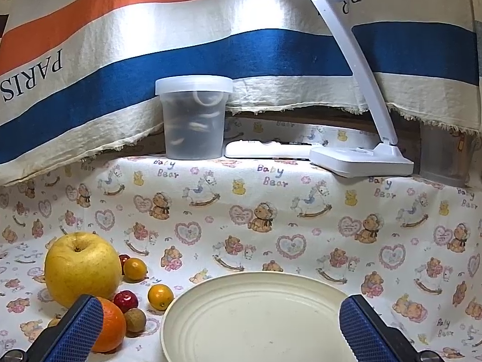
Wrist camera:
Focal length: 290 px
If the arm must stay on the far side of the lit white desk lamp @ <362, 158> from the brown longan @ <135, 320>, which side of the lit white desk lamp @ <362, 158> should it be on, left or right?

right

Which would a vertical shutter slit moving right-to-left across the frame expose last, the brown longan @ <135, 320> or the lit white desk lamp @ <362, 158>?

the brown longan

If a marble started at the large yellow apple @ <83, 268> and rolled straight toward the right edge of the photo, would it cross the photo's centre line?

yes

